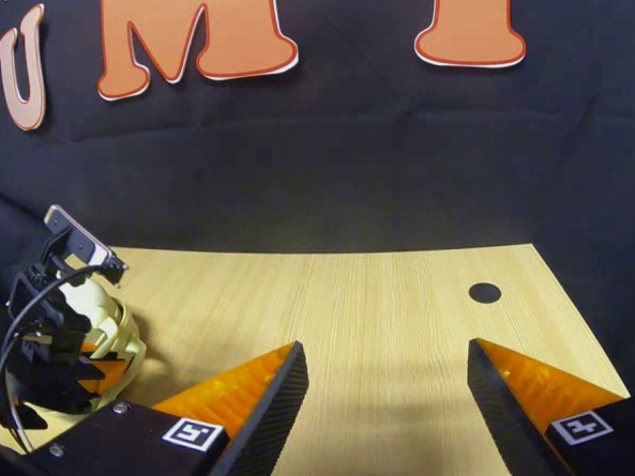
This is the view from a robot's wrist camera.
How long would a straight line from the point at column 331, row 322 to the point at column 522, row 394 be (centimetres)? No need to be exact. 44cm
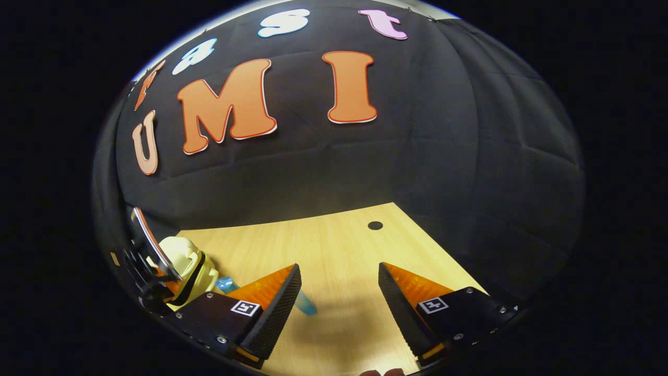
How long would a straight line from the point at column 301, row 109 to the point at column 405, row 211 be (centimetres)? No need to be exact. 65cm
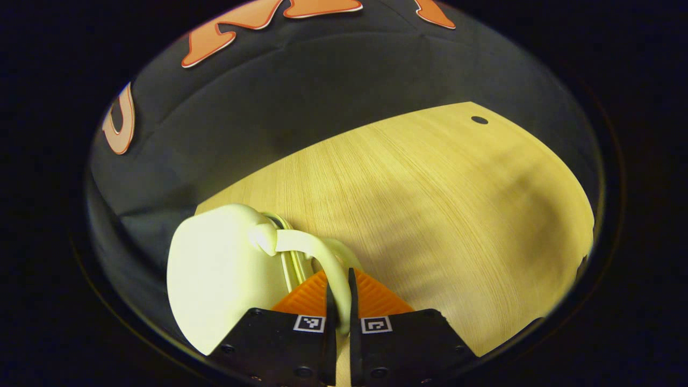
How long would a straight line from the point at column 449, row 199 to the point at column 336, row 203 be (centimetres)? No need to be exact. 22cm
